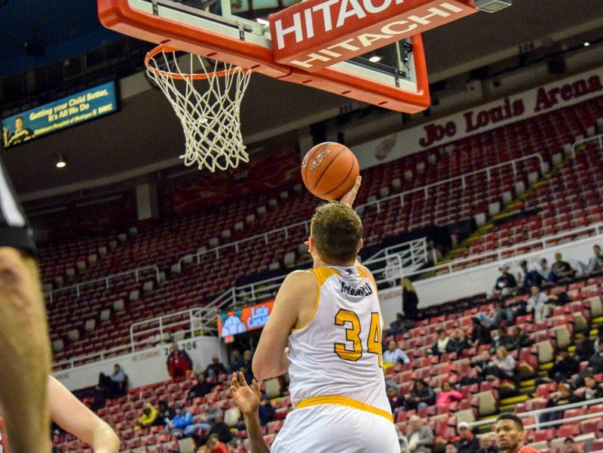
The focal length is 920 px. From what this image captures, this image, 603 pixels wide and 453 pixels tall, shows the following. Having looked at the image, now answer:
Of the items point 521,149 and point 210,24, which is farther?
point 521,149

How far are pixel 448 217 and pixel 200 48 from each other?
14942 millimetres

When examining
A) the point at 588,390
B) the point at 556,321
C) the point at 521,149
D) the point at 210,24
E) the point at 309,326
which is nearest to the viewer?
the point at 309,326

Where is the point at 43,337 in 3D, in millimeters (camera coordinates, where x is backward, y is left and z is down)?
(-1141, 318, 136)

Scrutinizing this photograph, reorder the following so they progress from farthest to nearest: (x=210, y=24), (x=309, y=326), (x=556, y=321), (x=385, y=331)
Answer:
(x=385, y=331)
(x=556, y=321)
(x=210, y=24)
(x=309, y=326)

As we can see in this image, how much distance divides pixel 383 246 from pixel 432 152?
497 centimetres

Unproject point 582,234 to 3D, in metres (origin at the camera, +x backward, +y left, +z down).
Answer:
(-17.34, -5.30, 0.15)

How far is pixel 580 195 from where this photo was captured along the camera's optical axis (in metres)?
18.6

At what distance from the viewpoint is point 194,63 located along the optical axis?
1163cm

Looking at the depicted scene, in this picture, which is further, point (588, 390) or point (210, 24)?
point (588, 390)

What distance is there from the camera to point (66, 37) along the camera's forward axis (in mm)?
26052

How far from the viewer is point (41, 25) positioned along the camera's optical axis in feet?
85.1

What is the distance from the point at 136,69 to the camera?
2302cm

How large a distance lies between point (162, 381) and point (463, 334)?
8.52 m

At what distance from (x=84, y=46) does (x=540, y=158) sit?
1282cm

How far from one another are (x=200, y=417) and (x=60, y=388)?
46.0 feet

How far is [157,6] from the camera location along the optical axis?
622 centimetres

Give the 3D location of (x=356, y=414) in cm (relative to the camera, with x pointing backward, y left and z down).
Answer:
(-314, -19, 64)

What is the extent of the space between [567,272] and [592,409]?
4.72 metres

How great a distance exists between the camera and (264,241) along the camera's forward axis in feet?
79.2

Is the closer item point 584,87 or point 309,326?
point 309,326

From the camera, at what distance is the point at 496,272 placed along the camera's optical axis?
57.8 ft

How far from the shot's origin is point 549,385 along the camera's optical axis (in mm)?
12678
